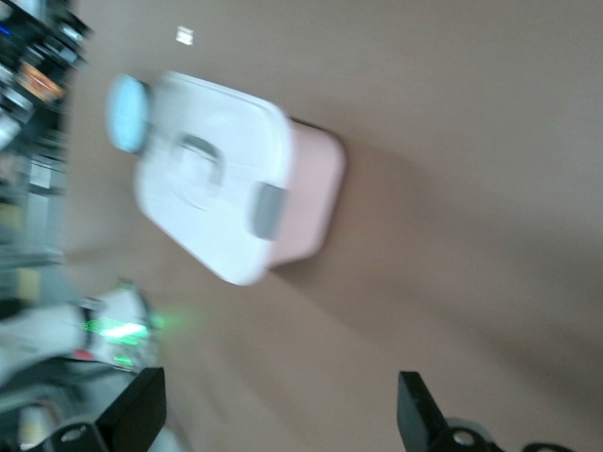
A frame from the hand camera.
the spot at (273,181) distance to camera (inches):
17.9
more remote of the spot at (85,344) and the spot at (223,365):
spot at (85,344)
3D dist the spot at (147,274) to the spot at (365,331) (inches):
25.4
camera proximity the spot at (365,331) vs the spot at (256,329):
spot at (365,331)
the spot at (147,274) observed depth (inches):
39.1
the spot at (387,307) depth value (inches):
21.0
